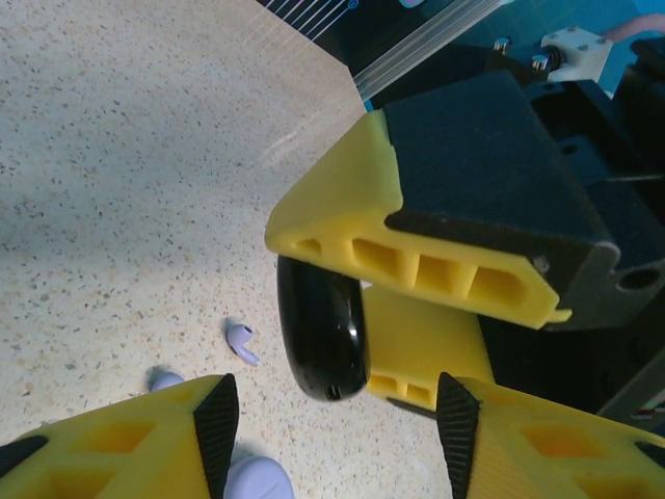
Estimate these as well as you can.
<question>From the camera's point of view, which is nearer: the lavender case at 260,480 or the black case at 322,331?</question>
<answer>the black case</answer>
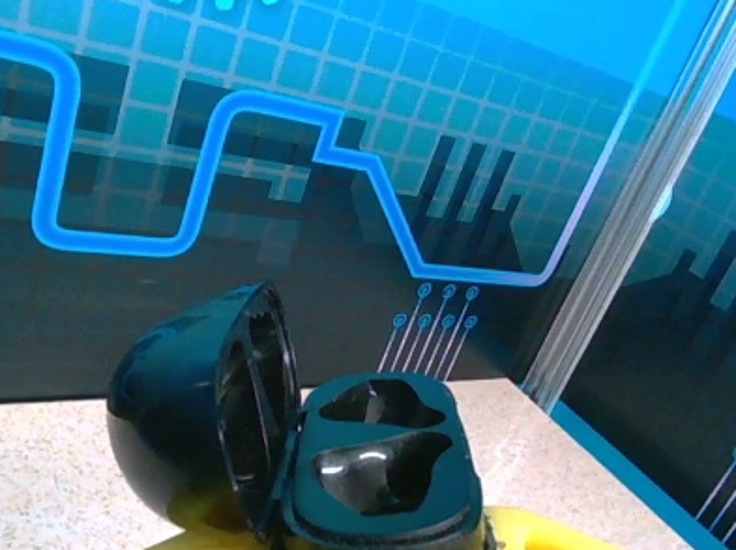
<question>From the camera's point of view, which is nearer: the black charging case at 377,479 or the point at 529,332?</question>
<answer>the black charging case at 377,479</answer>
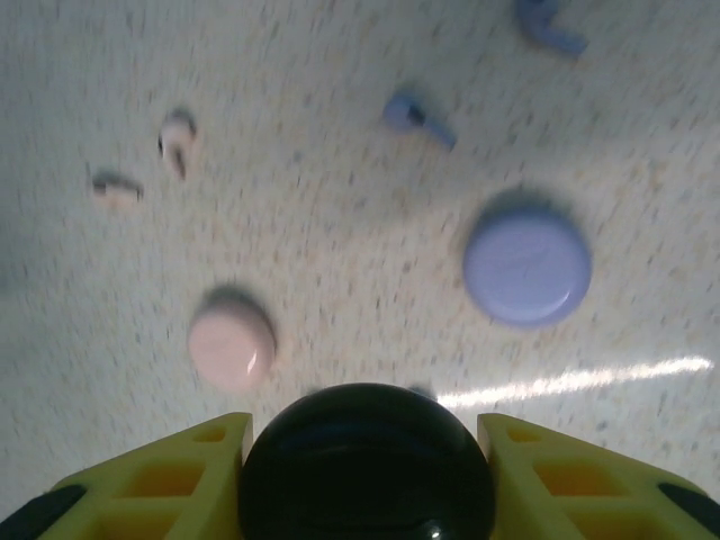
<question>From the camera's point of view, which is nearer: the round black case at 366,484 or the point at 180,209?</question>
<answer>the round black case at 366,484</answer>
